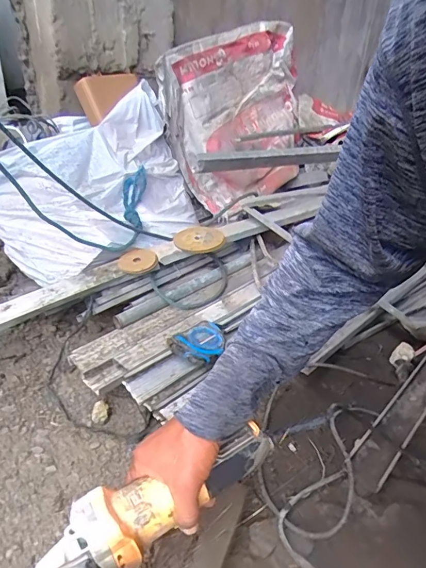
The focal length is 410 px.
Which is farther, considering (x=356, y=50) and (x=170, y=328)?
(x=356, y=50)

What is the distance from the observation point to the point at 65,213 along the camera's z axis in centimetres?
77.1

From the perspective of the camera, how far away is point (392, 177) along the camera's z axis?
0.32m

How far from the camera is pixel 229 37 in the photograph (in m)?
1.02

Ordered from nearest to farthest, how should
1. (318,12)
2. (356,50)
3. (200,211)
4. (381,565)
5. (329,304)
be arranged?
(329,304) → (381,565) → (200,211) → (318,12) → (356,50)

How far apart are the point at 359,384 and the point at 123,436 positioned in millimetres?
418

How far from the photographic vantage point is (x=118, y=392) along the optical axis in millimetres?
700

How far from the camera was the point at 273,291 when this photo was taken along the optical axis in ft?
1.44

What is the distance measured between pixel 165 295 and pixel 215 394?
1.321ft

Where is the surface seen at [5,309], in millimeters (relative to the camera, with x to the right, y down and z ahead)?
(-357, 44, 706)

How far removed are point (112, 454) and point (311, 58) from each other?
1.27 metres

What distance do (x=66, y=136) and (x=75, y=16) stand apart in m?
0.21

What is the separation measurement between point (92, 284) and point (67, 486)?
0.34 m

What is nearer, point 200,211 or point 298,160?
point 298,160

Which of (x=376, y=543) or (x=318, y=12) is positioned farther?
(x=318, y=12)

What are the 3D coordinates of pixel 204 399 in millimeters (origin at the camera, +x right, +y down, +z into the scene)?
(-9, 118, 420)

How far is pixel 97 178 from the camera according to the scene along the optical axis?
801 millimetres

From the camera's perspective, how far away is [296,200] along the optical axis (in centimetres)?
97.4

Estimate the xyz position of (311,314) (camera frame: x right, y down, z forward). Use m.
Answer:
(0.104, 0.032, 0.430)

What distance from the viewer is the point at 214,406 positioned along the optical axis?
0.42m

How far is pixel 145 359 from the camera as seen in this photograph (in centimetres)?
66.2

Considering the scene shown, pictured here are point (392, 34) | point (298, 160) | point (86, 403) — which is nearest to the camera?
point (392, 34)

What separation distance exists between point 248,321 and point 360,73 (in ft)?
4.87
